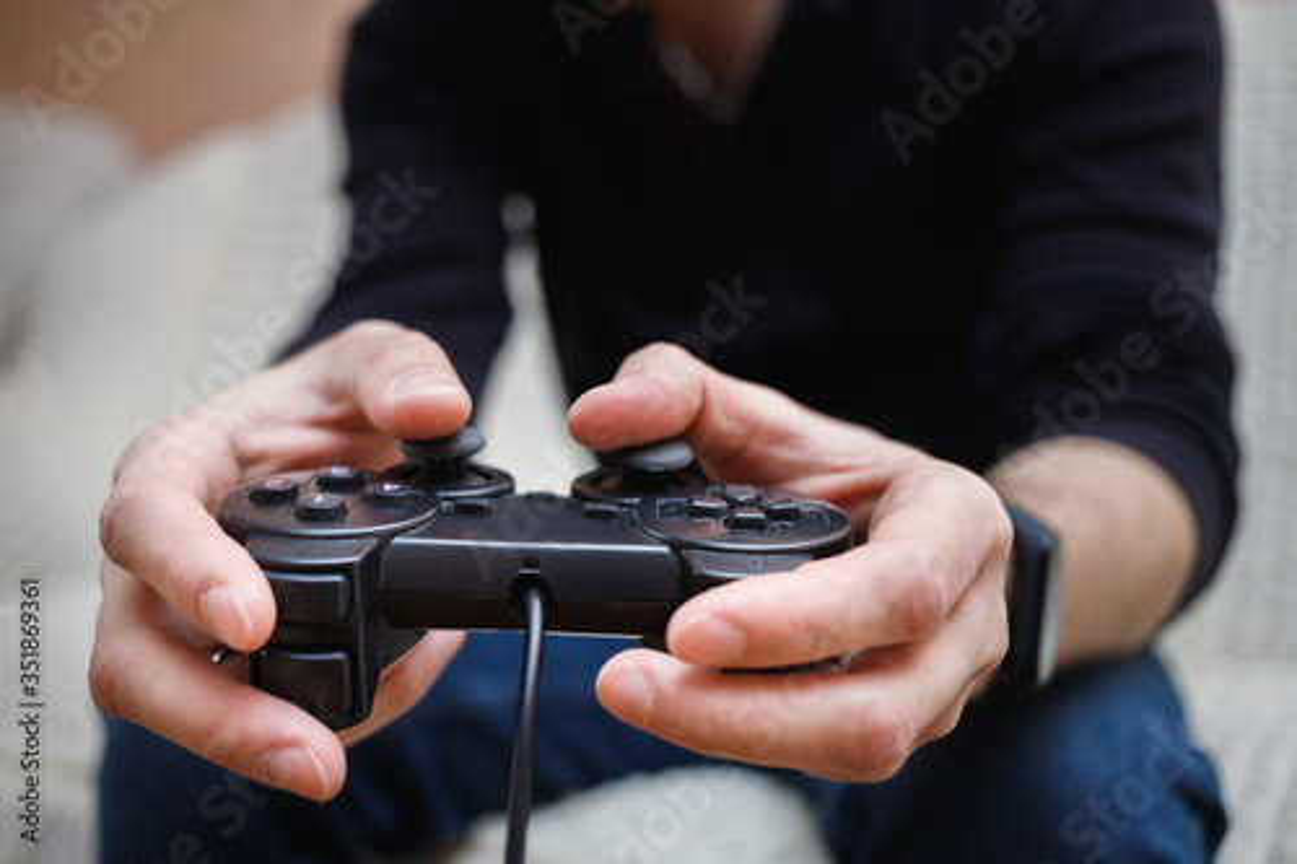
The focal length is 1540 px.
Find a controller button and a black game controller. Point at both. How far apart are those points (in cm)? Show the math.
Controller button: at (309, 681), depth ≈ 36.1 cm
Black game controller: at (496, 553), depth ≈ 37.6 cm
Offset across the image ≈ 5.1 cm
Depth offset = 37.6 - 36.1 = 1.5 cm
Distance = √(offset across the image² + depth offset²) = √(5.1² + 1.5²) = 5.3 cm
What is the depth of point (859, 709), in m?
0.35
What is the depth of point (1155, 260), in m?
0.55
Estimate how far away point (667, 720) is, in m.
0.35
